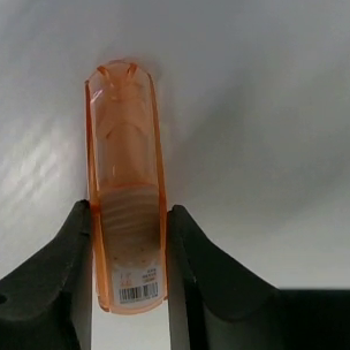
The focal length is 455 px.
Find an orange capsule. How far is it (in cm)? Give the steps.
Pixel: (126, 154)
Edges: (118, 61), (135, 313)
Apparent span = √((135 − 118)² + (313 − 61)²) = 253 px
Real span ≈ 7.8 cm
Depth = focal length × real span / apparent span = 455 × 7.8 / 253 = 14.0 cm
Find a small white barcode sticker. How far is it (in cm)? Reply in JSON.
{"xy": [138, 292], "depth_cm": 14.0}
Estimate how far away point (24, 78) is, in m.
0.14
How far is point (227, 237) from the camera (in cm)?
16.1
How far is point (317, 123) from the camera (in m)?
0.15
